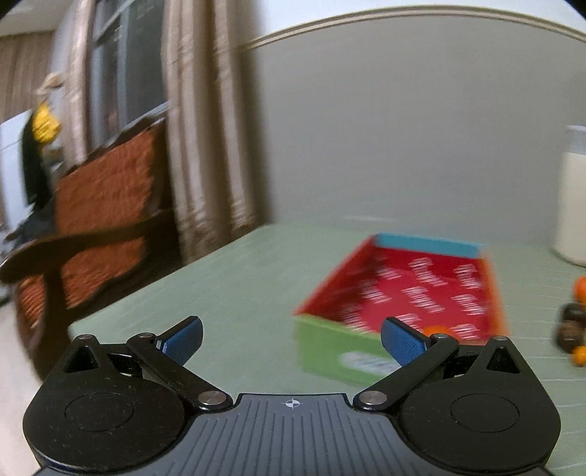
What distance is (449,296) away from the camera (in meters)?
0.32

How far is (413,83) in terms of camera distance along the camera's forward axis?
500mm

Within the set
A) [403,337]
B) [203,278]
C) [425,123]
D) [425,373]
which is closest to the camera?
[425,373]

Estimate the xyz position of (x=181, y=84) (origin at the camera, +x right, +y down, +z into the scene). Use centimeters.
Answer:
(-31.0, -47.0, 61.3)

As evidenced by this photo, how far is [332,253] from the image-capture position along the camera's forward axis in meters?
0.51

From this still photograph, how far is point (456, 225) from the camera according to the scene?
561 mm

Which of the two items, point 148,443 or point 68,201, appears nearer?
point 148,443

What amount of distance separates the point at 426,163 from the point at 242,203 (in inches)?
19.33

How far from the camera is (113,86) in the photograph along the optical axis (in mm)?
1403

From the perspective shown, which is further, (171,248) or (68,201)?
(68,201)

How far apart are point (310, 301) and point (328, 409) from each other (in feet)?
0.61

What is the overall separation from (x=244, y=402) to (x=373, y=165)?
0.65 meters

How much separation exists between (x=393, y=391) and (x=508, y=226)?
647 millimetres

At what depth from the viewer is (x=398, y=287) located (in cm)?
36.2

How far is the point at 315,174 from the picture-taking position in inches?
27.66

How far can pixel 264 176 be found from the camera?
2.557ft

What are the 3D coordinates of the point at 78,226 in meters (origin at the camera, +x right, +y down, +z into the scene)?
(-1.196, -0.147, 1.185)

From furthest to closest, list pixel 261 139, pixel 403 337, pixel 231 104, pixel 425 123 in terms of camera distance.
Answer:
pixel 261 139
pixel 231 104
pixel 425 123
pixel 403 337

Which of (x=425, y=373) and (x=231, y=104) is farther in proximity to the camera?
(x=231, y=104)

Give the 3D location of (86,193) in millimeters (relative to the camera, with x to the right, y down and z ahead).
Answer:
(-1084, -313, 1117)

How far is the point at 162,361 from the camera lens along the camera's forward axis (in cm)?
7.5

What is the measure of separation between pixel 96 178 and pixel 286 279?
3.900ft

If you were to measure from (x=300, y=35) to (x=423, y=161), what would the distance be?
475 mm
